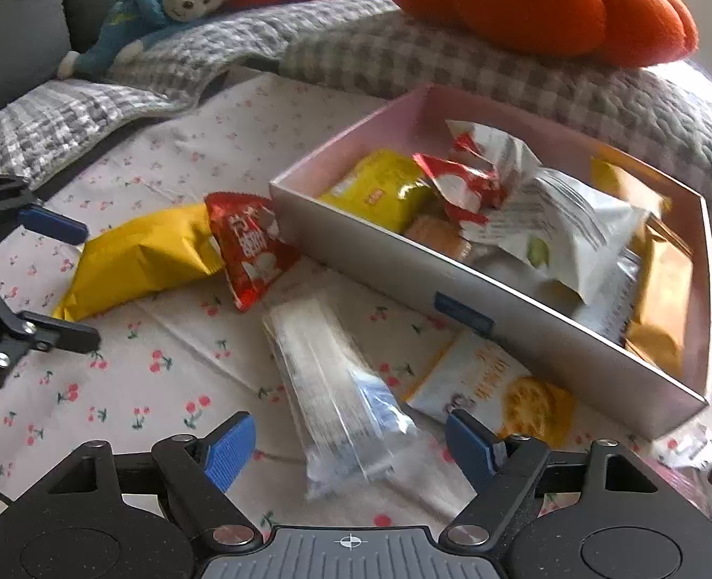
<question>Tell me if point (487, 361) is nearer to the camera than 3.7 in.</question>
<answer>No</answer>
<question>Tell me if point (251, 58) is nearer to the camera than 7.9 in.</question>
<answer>No</answer>
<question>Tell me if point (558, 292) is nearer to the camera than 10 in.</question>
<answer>Yes</answer>
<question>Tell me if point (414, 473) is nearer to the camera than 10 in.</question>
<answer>Yes</answer>
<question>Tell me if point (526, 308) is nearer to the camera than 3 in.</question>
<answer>No</answer>
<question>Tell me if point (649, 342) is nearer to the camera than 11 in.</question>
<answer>Yes</answer>
